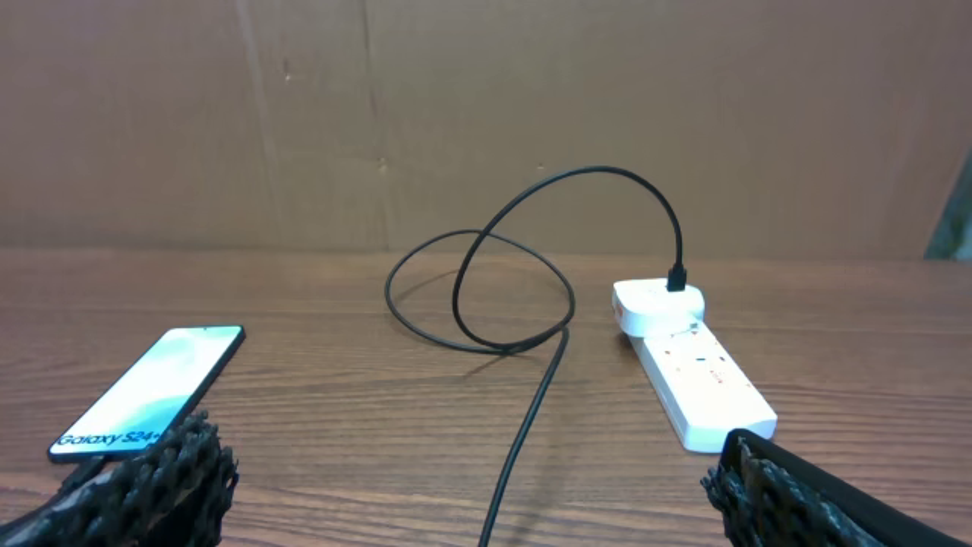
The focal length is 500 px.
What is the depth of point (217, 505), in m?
0.089
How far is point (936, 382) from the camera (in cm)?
38.7
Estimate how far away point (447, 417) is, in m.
0.366
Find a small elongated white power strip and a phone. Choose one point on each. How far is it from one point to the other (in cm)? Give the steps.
Small elongated white power strip: at (714, 403), depth ≈ 33.5 cm
Phone: at (157, 392), depth ≈ 38.4 cm
Offset across the image ≈ 41.3 cm
Depth offset = 38.4 - 33.5 = 4.9 cm
Distance = √(offset across the image² + depth offset²) = √(41.3² + 4.9²) = 41.6 cm
